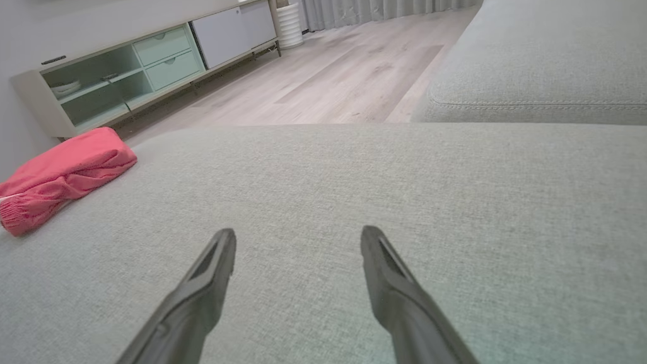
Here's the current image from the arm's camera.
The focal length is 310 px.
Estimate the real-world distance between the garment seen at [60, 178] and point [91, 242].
About 13.7 cm.
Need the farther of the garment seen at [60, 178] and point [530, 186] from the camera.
The garment seen at [60, 178].
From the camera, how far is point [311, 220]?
About 21.3 cm.
